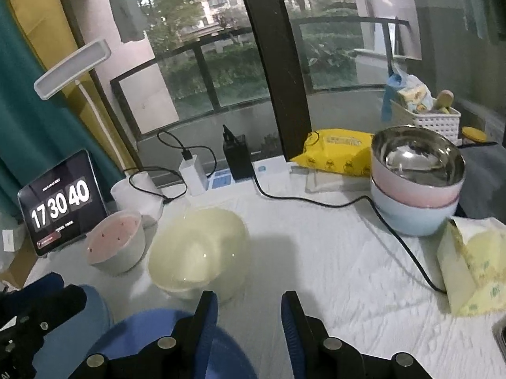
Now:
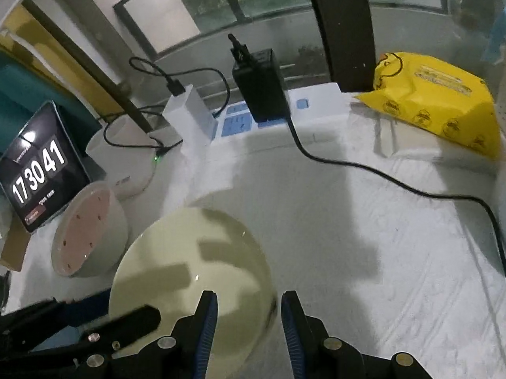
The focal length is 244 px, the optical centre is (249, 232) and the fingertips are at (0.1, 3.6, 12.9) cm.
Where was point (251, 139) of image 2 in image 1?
[231, 189]
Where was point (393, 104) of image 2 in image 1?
[311, 160]
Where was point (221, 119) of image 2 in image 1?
[211, 179]
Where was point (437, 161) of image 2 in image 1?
[342, 188]
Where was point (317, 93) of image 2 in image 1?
[270, 162]
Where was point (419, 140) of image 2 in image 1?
[330, 178]
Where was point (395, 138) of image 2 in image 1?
[316, 180]
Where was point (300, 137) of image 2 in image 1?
[261, 186]
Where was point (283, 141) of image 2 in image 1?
[251, 189]
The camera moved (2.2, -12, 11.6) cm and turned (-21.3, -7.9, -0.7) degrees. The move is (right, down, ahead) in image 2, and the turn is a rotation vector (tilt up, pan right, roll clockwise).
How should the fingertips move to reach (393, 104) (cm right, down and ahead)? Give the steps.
Same point in image 1: (311, 160)
Lens distortion: too large to triangulate
Estimated depth ≈ 15.5 cm
Right of the camera ≈ 11.9 cm
Down from the camera ≈ -10.6 cm
From the fingertips = (right, down, depth) - fingertips = (11.9, -10.6, 15.5) - (0.1, 3.6, 12.9) = (11.8, -14.2, 2.6) cm
Would closing now pinch that exact spot? no
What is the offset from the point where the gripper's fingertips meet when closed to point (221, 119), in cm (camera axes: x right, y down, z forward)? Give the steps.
Same point in image 1: (211, 179)
Lens distortion: too large to triangulate
Estimated depth ≈ 25.6 cm
Right of the camera ≈ -3.2 cm
Down from the camera ≈ -12.9 cm
From the fingertips = (right, down, depth) - fingertips = (-3.2, -12.9, 25.6) - (0.1, 3.6, 12.9) = (-3.3, -16.5, 12.7) cm
Would closing now pinch that exact spot? no
